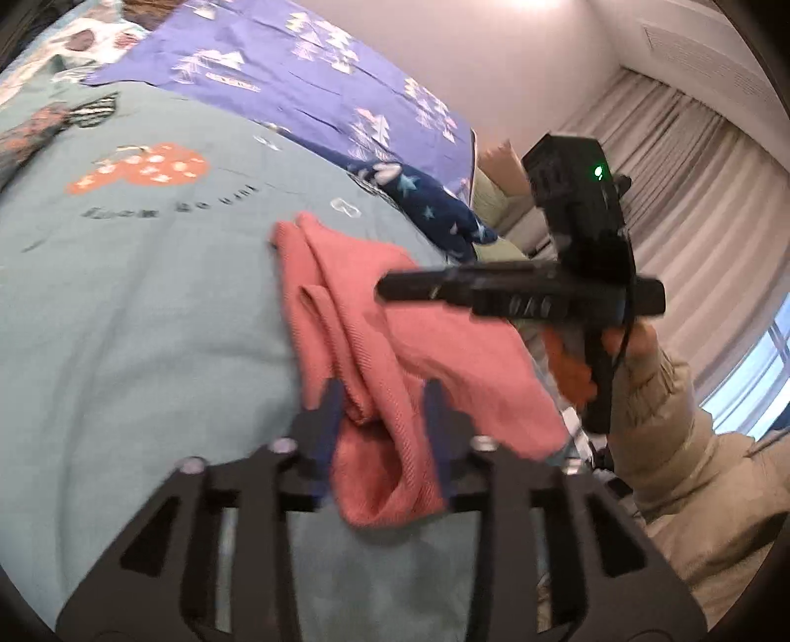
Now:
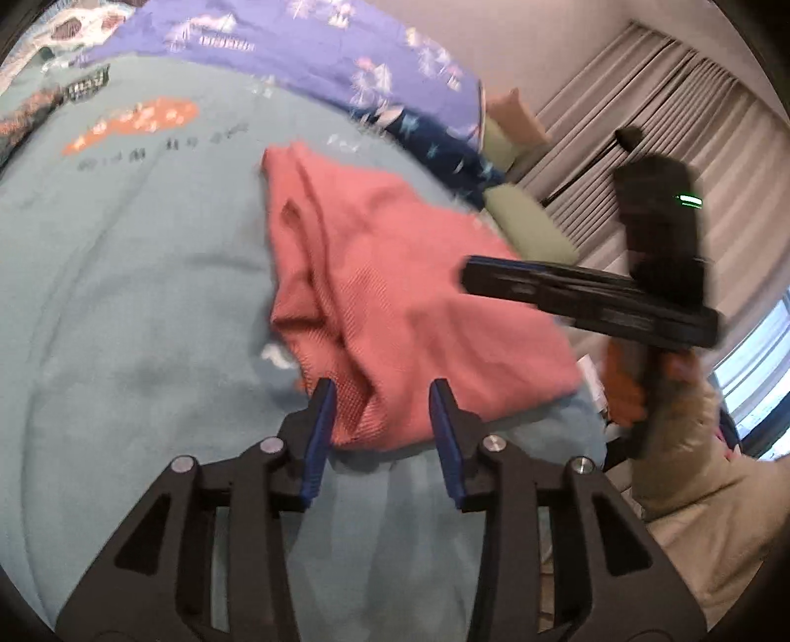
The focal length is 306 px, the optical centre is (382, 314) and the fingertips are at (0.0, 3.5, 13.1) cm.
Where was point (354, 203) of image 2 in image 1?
[363, 281]
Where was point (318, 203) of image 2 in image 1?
[330, 284]
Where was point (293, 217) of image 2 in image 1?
[308, 301]
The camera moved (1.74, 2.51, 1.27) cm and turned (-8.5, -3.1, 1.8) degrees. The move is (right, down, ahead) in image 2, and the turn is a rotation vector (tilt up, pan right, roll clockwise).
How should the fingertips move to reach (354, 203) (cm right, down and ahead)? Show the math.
Same point in image 1: (363, 281)
Lens distortion: too large to triangulate
Estimated depth: about 21.6 cm
Right of the camera: about -2.1 cm
Down from the camera: about -8.2 cm
From the fingertips = (right, down, depth) - fingertips = (-2.1, -8.2, 21.6) - (0.0, 3.5, 13.1) = (-2.1, -11.7, 8.5) cm
Would closing now pinch that exact spot? no
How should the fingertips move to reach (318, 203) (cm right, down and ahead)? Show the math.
Same point in image 1: (330, 284)
Lens distortion: too large to triangulate
Estimated depth: about 17.7 cm
Right of the camera: about -3.9 cm
Down from the camera: about -6.8 cm
From the fingertips = (right, down, depth) - fingertips = (-3.9, -6.8, 17.7) - (0.0, 3.5, 13.1) = (-3.9, -10.3, 4.6) cm
Would closing now pinch that exact spot? no
